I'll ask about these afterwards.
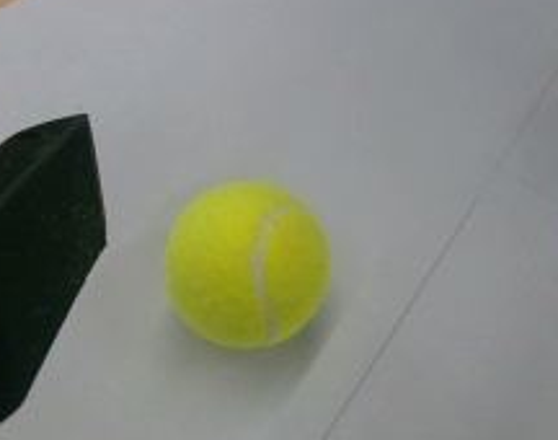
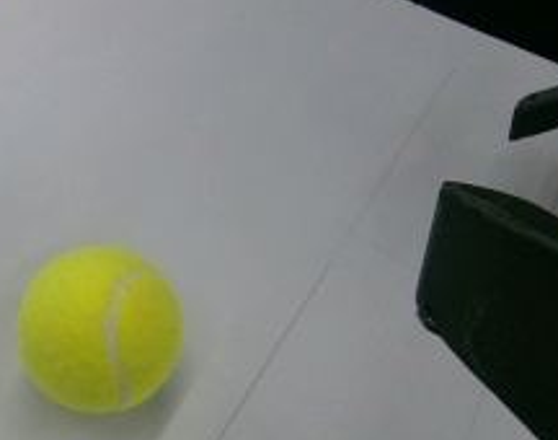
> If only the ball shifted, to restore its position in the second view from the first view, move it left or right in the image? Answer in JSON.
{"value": "left"}
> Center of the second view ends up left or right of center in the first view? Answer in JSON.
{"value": "right"}
